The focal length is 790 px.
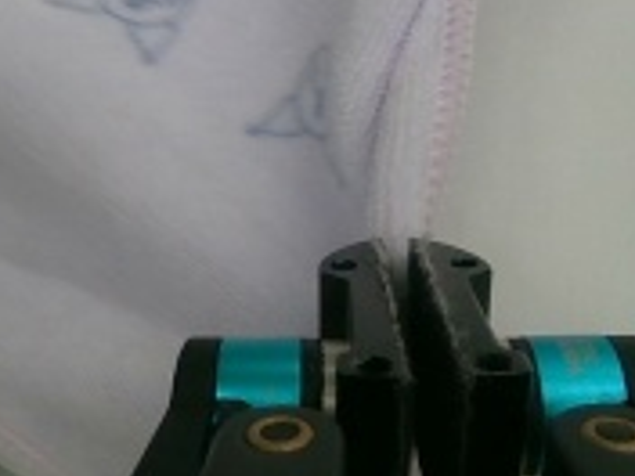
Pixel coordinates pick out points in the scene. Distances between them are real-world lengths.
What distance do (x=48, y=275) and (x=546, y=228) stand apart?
9.5cm

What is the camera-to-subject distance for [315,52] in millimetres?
152

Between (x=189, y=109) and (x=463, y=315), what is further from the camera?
(x=189, y=109)

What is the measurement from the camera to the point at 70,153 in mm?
148

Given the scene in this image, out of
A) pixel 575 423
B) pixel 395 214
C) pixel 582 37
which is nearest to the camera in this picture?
pixel 575 423

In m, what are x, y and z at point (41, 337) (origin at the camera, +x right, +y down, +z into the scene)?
(-0.051, 0.019, 0.145)

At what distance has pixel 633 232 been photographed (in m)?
0.141

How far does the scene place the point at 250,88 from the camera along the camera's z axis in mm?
155

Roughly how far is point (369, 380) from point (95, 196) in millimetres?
87

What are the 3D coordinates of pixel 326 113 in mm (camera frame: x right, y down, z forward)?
(2, -22, 143)

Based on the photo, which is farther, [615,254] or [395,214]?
[615,254]

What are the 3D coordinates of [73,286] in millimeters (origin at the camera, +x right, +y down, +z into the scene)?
(-47, 9, 151)

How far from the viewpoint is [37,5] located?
16.5 cm

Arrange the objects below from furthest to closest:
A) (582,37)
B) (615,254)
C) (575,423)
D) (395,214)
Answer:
(582,37) → (615,254) → (395,214) → (575,423)

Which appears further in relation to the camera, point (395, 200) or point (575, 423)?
point (395, 200)

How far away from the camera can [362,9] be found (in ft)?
0.452

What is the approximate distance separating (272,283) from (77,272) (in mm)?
41

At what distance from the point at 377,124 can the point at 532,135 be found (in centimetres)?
3.9

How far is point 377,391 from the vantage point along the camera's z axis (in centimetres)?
7.6

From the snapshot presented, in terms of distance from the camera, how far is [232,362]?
0.084 m

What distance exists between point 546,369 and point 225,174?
83 millimetres

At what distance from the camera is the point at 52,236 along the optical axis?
0.151m
